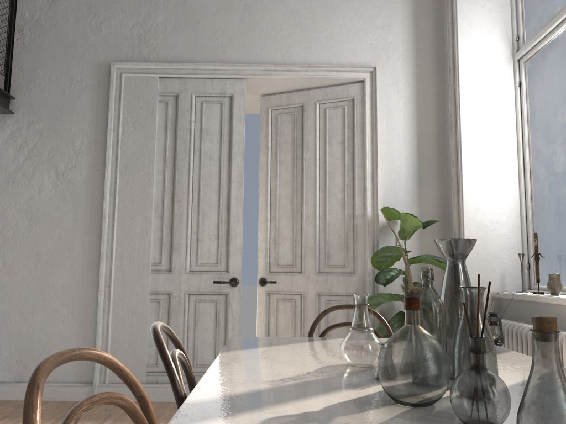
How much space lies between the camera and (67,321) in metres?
4.15

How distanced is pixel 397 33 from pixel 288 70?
1.07m

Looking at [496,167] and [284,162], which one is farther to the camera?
[284,162]

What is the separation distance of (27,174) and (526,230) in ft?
13.8

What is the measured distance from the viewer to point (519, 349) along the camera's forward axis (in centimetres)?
317

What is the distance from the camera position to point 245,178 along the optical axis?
45.0 m

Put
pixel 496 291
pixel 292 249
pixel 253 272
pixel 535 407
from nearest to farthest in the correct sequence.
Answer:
1. pixel 535 407
2. pixel 496 291
3. pixel 292 249
4. pixel 253 272

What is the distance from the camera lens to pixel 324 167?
452 cm

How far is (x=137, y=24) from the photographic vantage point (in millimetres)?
4473

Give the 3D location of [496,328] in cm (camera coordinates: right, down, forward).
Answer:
(126, 67, 289)

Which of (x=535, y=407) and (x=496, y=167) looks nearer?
(x=535, y=407)

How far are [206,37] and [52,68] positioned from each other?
4.64 ft

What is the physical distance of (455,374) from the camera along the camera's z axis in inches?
44.7

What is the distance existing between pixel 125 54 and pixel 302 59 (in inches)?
63.1

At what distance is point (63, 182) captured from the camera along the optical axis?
4.29 m

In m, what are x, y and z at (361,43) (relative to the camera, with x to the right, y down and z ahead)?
(0.71, -1.58, 4.47)

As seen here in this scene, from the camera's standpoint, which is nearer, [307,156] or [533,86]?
[533,86]

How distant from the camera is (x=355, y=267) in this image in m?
4.27

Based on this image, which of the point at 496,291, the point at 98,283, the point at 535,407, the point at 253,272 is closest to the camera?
the point at 535,407

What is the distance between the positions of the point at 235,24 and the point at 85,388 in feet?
11.2

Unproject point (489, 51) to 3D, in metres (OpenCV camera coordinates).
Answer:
(1.72, -1.38, 4.09)

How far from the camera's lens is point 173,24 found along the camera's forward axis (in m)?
4.48

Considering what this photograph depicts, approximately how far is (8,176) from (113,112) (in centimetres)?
107
